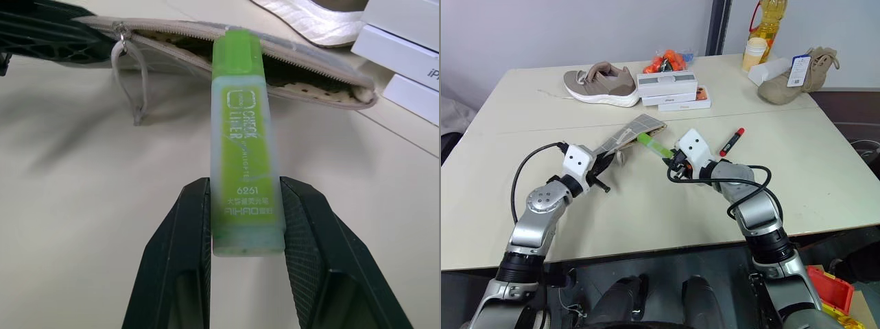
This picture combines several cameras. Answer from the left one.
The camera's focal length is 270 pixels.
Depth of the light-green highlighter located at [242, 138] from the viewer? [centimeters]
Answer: Approx. 9.8cm.
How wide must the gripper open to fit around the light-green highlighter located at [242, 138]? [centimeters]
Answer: Approx. 2.2cm.
